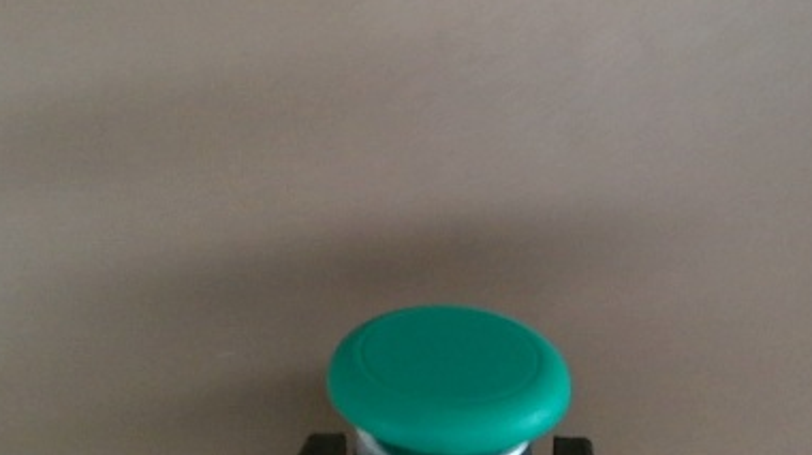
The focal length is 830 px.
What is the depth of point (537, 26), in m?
0.342
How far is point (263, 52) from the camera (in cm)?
34.4
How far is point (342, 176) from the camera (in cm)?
34.8
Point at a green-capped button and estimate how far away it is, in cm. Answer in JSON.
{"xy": [443, 381], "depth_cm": 12.9}
